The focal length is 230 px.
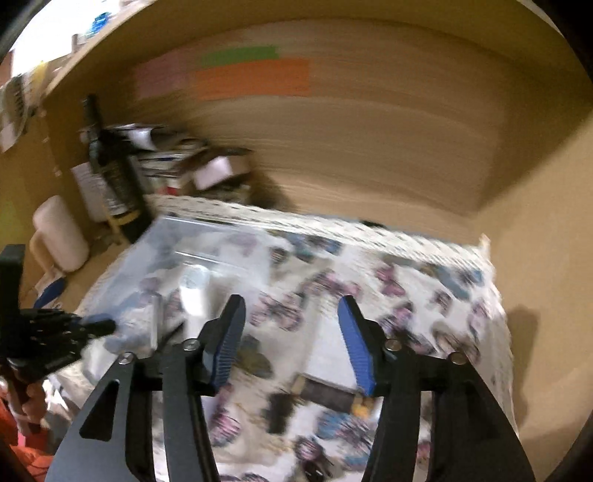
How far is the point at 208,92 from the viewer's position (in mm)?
320

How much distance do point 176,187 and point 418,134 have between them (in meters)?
0.401

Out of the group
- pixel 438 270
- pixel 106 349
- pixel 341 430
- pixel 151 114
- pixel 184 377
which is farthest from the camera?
pixel 151 114

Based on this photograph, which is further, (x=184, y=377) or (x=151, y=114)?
(x=151, y=114)

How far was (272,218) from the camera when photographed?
355 millimetres

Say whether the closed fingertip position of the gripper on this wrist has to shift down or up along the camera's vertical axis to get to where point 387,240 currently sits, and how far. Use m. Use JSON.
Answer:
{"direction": "up", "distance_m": 0.045}

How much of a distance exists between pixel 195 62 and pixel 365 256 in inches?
17.20

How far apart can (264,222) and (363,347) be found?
300 mm

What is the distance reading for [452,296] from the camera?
0.843 ft

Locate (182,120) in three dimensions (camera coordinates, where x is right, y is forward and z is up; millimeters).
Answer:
(-217, 371, 252)

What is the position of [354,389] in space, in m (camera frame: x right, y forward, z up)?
(0.063, 0.191, -0.143)

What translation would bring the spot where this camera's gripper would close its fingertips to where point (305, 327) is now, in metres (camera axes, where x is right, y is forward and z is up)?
(0.016, 0.118, -0.055)

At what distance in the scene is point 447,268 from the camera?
0.286 meters

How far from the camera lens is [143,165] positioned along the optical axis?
317 mm

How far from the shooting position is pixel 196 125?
0.374m

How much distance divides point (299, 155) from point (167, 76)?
12.45 inches

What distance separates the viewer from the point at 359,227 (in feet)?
1.090

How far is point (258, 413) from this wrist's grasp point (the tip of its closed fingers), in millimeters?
135

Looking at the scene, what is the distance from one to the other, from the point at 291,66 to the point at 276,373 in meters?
0.400

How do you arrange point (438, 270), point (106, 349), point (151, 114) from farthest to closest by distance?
point (151, 114) → point (438, 270) → point (106, 349)

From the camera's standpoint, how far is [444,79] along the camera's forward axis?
199 millimetres

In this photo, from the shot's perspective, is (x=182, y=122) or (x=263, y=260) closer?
(x=263, y=260)

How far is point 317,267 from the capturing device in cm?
30.9

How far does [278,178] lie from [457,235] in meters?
0.359

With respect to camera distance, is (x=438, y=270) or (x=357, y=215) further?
(x=357, y=215)

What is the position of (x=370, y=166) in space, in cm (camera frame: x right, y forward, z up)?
(12.9, 34.0, 12.9)

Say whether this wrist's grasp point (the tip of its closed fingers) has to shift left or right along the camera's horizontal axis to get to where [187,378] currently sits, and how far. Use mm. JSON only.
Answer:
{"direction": "left", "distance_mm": 34}
